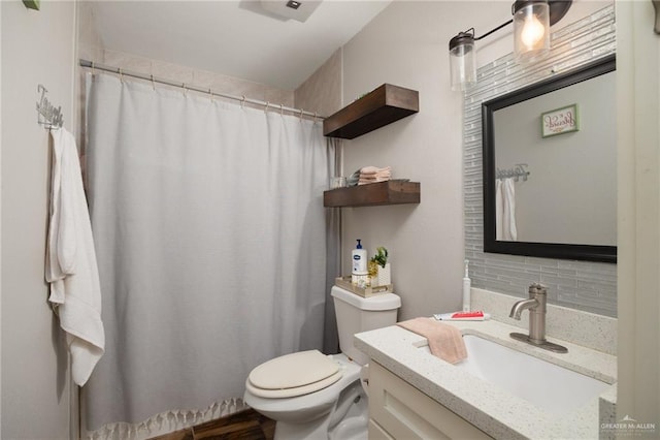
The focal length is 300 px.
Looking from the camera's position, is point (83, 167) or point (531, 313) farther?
point (83, 167)

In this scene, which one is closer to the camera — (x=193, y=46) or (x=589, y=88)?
(x=589, y=88)

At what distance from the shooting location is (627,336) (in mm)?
403

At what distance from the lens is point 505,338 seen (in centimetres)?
97

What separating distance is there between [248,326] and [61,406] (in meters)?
0.85

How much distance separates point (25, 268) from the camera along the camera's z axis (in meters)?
0.85

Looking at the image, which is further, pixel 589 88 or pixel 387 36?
pixel 387 36

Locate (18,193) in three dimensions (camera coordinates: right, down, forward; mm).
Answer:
(-822, -69, 796)

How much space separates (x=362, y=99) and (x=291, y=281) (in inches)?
45.6

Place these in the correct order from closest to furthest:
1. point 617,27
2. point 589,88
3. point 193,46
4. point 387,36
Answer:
point 617,27 < point 589,88 < point 387,36 < point 193,46

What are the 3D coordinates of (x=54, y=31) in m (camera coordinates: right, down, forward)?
(-0.96, -0.65, 1.05)

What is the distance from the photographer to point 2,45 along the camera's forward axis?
699 millimetres

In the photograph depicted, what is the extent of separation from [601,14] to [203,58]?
226 cm

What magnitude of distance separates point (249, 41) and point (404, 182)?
57.5 inches

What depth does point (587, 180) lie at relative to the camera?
2.95 ft

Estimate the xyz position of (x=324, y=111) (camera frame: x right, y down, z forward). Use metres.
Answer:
(-0.04, -0.83, 2.31)

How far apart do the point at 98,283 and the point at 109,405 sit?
2.56ft

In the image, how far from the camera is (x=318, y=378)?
134 centimetres

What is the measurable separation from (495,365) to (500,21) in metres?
1.22

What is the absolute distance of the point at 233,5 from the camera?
167 centimetres

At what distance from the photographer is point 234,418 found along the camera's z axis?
179cm

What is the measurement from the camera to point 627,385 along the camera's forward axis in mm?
400

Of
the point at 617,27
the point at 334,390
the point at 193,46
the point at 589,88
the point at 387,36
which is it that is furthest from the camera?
the point at 193,46
